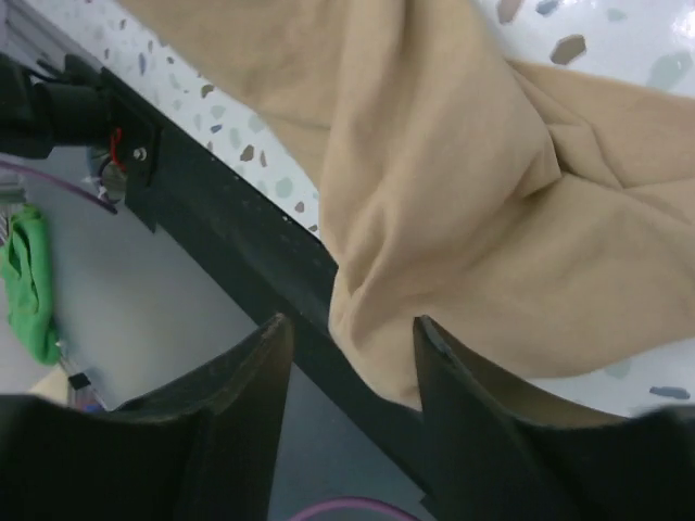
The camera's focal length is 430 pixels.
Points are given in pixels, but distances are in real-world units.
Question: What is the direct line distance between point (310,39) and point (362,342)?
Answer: 19.7 cm

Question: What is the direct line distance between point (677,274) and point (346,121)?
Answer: 17.6 cm

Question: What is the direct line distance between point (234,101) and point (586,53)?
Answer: 26.7 cm

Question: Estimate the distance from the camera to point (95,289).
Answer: 62.9 cm

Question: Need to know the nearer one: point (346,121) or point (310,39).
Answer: Point (346,121)

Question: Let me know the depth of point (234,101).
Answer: 35.7 cm

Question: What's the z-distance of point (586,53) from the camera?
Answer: 20.1 cm

